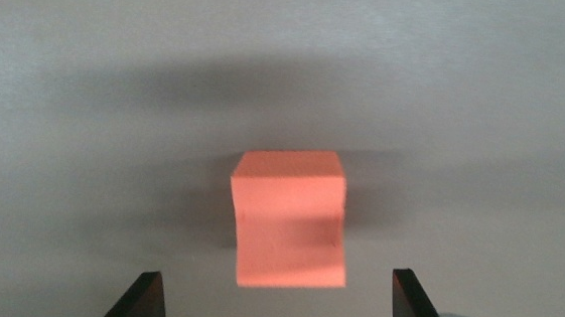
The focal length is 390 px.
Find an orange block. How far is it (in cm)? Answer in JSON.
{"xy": [287, 217], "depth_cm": 20.4}
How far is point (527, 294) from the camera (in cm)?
27.7
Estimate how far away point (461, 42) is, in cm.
24.5
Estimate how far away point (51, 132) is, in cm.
26.2
